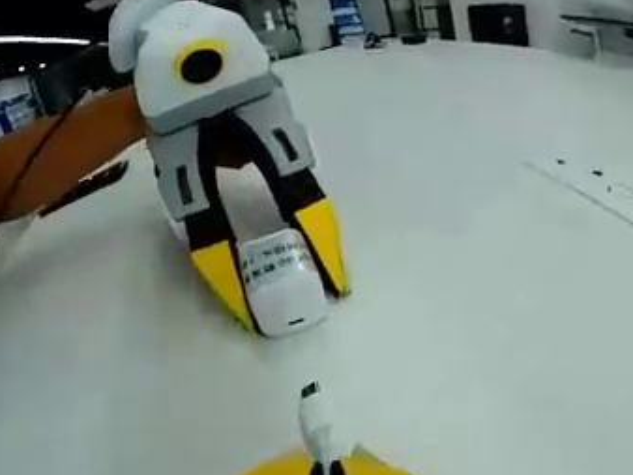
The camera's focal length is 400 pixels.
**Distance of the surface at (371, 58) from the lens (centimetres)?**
approximately 108 centimeters

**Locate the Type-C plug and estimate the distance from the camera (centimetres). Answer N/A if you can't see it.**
(313, 414), 14 centimeters

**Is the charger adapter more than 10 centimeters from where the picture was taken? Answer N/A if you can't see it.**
yes

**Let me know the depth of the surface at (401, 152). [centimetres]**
approximately 37 centimeters

